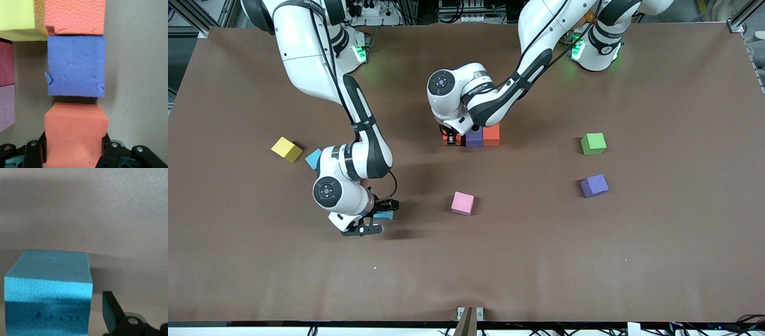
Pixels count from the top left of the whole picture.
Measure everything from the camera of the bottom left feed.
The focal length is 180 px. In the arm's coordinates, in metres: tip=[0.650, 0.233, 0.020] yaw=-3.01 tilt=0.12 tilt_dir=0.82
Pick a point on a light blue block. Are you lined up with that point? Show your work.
Light blue block: pixel (49, 300)
Where the gripper would land: (48, 294)
Error right in the image ≈ 0.005 m
Error up in the image ≈ 0.017 m (measured in the arm's xy plane; from this camera angle, the point appears below the landing spot)
Image right, in the arm's axes = (cos(yaw), sin(yaw)) = (cos(-3.01), sin(-3.01)) = (-0.991, -0.131)
Image up, in the arm's axes = (-sin(yaw), cos(yaw)) = (0.131, -0.991)
Move = error right * image right + error up * image up = 0.005 * (-0.991, -0.131) + 0.017 * (0.131, -0.991) = (-0.003, -0.018) m
New position = tip + move = (0.650, 0.233) + (-0.003, -0.018) = (0.647, 0.215) m
Length of the move = sqrt((-0.003)^2 + (-0.018)^2) = 0.018 m
Lined up (within 0.02 m)? 0.018 < 0.02, so yes
